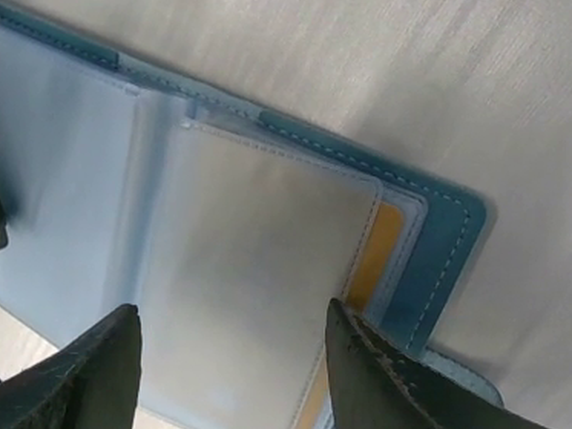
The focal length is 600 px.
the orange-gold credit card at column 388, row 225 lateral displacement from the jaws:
Right by 3.7 cm.
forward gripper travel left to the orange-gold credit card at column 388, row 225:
1.2 cm.
